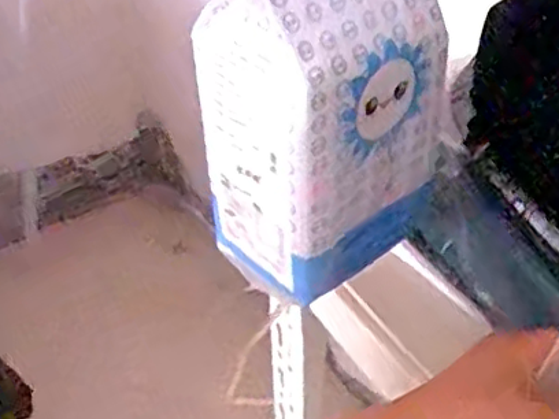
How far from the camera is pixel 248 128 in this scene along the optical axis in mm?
392

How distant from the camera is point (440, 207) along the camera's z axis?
0.500 metres

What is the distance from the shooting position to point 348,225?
0.422m

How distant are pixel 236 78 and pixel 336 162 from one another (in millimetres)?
66

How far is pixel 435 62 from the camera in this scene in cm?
40.4

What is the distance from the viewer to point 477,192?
495 millimetres

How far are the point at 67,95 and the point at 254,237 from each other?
111.1 cm

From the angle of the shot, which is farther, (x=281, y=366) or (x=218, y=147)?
(x=281, y=366)

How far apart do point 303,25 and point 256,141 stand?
0.235 ft

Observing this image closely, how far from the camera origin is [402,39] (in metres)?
0.379

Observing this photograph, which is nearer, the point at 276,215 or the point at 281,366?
the point at 276,215

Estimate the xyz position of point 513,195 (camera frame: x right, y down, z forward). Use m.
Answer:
(0.151, -0.009, 0.490)

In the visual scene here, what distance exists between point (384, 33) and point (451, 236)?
0.589 ft

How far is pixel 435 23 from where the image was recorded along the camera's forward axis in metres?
0.392

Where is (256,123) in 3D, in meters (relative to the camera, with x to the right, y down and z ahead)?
(-0.011, -0.043, 0.387)

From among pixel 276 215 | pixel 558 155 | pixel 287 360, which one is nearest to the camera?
pixel 276 215

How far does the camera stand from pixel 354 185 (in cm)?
40.7

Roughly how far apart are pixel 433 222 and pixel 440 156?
0.044 m

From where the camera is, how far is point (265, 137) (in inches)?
15.15

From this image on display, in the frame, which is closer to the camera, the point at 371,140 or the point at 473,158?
the point at 371,140

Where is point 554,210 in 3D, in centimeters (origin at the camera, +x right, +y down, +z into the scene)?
(17.5, 0.1, 48.2)

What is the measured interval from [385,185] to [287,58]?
109 mm

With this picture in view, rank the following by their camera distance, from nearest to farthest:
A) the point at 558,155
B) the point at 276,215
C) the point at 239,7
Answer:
the point at 239,7, the point at 276,215, the point at 558,155
